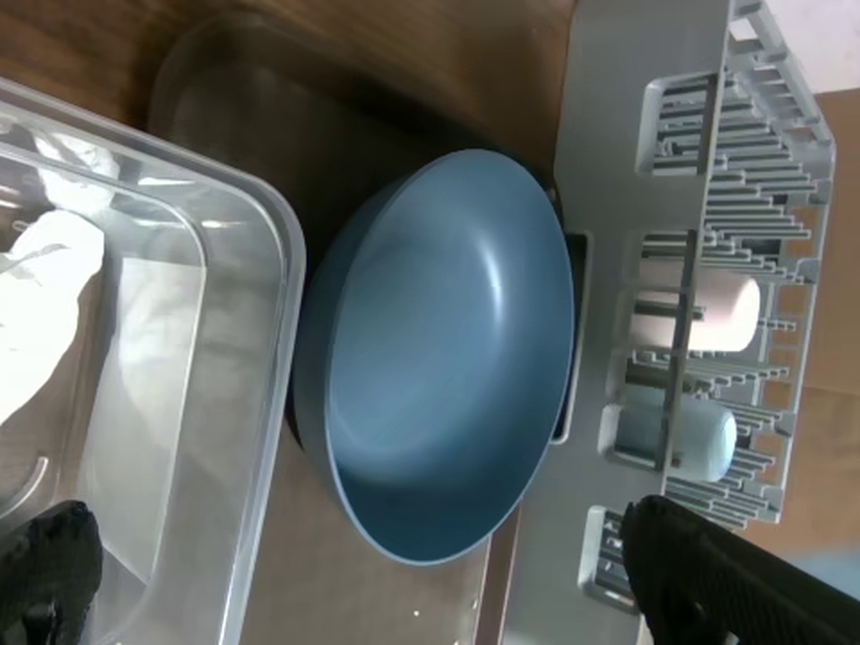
**Question:** remaining fingertip advance to the blue plate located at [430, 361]? Reply in plain English.
**Answer:** Approximately 8.7 inches.

**Question:** The blue plate sideways from the fingers: how far? Reply in plain English.
**Answer:** Estimate: 1.7 inches to the right.

